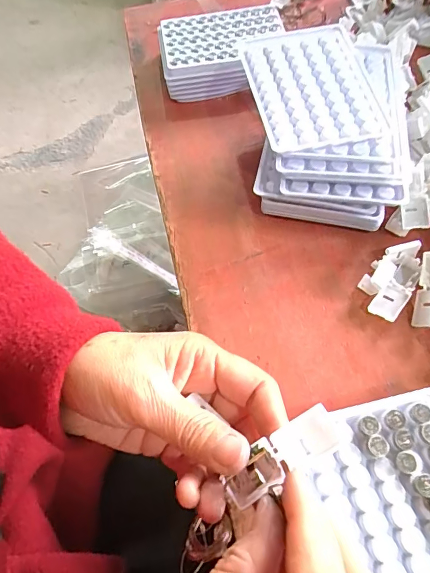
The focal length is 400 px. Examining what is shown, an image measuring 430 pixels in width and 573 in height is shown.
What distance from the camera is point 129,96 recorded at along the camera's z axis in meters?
1.17

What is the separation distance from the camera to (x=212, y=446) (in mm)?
174

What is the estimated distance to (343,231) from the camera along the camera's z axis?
1.060 ft

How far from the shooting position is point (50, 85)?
4.171ft

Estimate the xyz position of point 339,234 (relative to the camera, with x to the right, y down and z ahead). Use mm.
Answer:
(100, -42, 322)

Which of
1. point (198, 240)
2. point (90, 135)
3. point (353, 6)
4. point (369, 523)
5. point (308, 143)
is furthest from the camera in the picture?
point (90, 135)

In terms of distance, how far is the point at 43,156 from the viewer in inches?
43.33

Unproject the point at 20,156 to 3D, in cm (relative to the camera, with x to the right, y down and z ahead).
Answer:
(-53.3, -35.8, 109.7)

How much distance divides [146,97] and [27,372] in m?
0.32

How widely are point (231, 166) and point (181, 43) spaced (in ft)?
0.48

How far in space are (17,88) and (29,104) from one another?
0.525 ft

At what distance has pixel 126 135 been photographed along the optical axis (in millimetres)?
1123

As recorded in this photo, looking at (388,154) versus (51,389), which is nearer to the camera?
(51,389)

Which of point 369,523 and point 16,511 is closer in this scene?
point 369,523

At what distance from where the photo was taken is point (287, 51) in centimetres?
33.2

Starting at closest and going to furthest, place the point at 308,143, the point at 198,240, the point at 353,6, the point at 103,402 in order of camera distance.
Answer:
the point at 103,402, the point at 308,143, the point at 198,240, the point at 353,6

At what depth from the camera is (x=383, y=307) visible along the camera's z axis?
0.927 ft

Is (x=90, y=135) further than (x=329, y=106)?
Yes

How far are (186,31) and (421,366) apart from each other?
0.38 meters

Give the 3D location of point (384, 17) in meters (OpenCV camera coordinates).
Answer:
(0.186, -0.296, 0.439)

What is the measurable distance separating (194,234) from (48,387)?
17.9cm

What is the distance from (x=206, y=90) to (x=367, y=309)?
26.7 centimetres

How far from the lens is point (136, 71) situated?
16.91 inches
